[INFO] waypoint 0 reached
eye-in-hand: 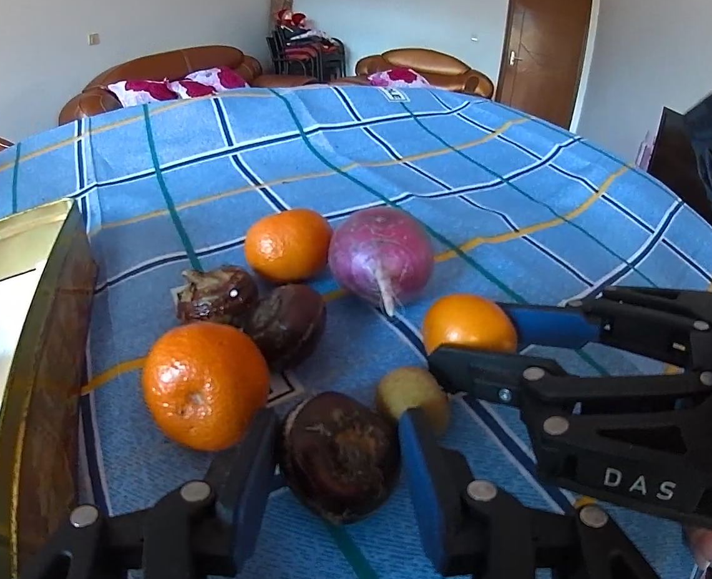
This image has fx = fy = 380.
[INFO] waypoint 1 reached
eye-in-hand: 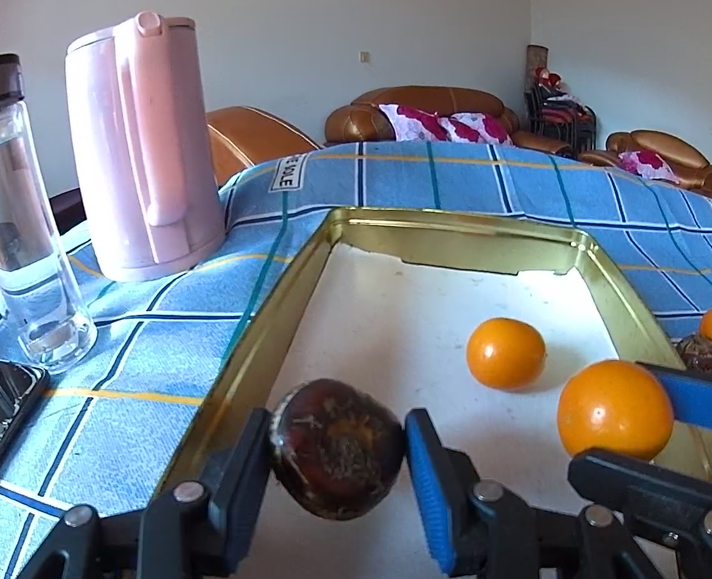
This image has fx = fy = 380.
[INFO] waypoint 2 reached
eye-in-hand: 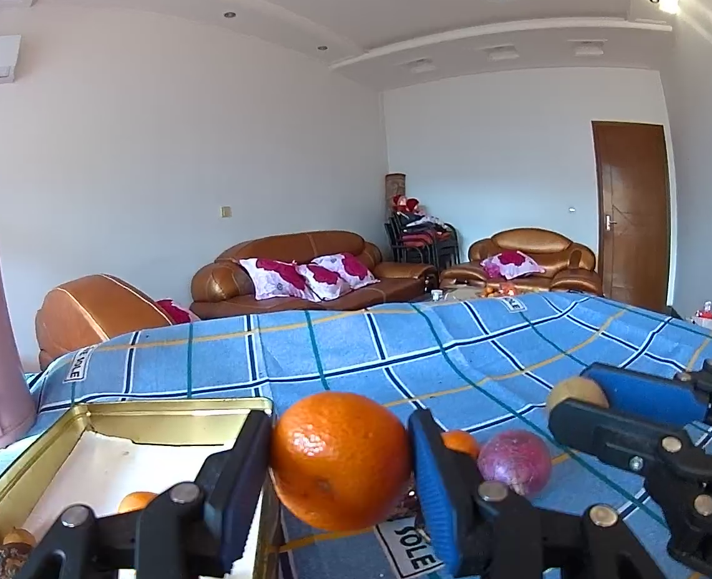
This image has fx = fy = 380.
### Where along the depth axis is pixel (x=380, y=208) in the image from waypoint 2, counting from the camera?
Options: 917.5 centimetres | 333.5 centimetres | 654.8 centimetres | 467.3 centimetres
467.3 centimetres

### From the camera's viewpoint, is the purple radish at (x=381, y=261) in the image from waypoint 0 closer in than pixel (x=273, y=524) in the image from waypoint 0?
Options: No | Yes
No

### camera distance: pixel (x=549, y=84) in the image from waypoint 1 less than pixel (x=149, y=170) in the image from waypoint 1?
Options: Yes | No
No

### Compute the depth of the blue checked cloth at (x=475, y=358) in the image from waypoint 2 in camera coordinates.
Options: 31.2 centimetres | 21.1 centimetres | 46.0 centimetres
46.0 centimetres

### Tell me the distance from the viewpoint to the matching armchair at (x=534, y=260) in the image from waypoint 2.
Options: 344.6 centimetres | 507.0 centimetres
344.6 centimetres

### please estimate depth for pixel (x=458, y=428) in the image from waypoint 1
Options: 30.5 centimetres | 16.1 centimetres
16.1 centimetres

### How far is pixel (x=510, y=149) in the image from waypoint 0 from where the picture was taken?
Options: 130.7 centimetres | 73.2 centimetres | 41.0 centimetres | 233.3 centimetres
41.0 centimetres

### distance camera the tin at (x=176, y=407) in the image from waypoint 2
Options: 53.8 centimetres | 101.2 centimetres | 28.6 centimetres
28.6 centimetres

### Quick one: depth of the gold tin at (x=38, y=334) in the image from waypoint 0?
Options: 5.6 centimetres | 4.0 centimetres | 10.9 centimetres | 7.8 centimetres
10.9 centimetres

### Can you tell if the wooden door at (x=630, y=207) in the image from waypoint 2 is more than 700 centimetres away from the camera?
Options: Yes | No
No

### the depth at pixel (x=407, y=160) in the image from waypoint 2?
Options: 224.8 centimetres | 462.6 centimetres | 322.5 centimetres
462.6 centimetres

